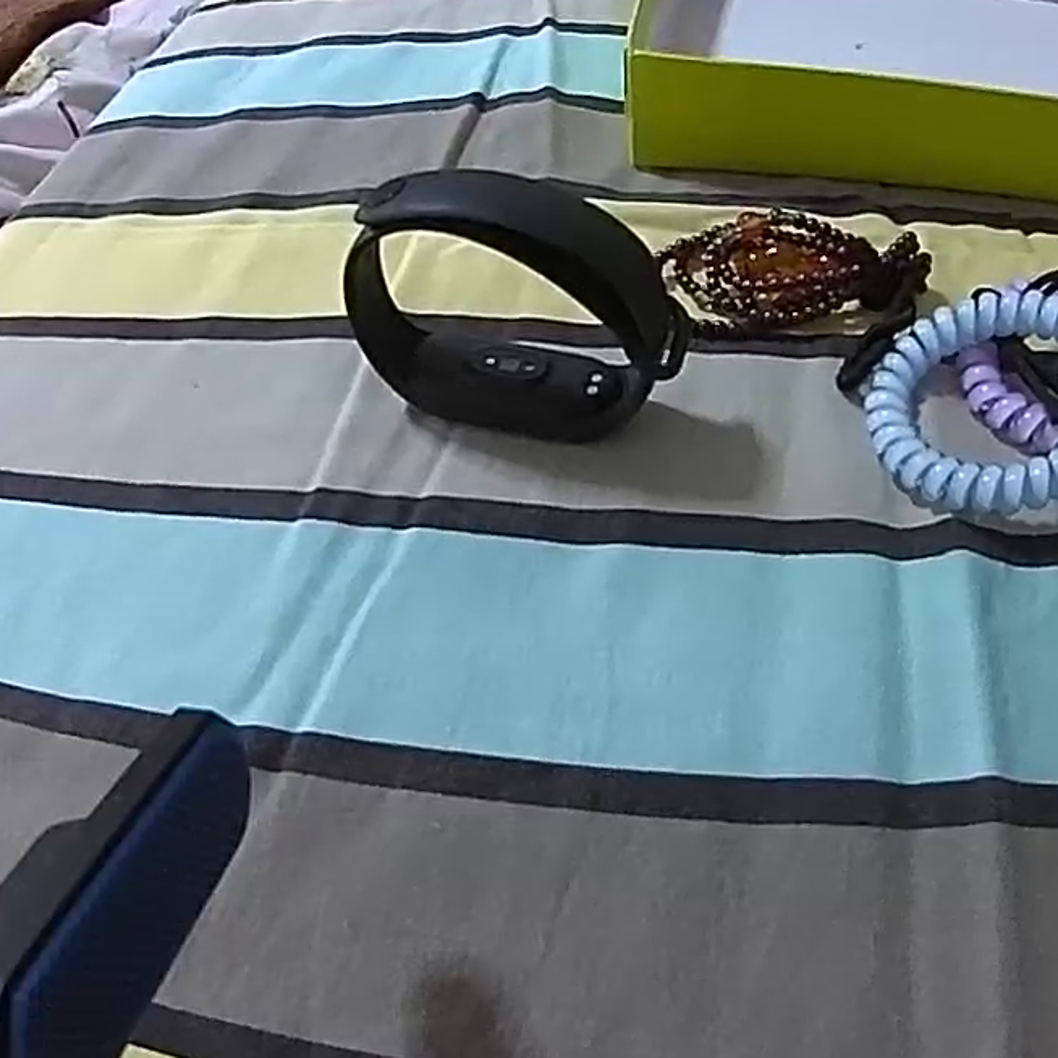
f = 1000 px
Query: What's the depth to the black wristband? No need to be exact.
Result: About 19 cm.
Query: Any idea how wide the black wristband is? No need to be exact.
Result: About 7 cm.
Query: Measure how far the shallow green-edged box near (867, 41) and the black wristband near (534, 390) are from each other. No need to be exact.
Result: About 19 cm.
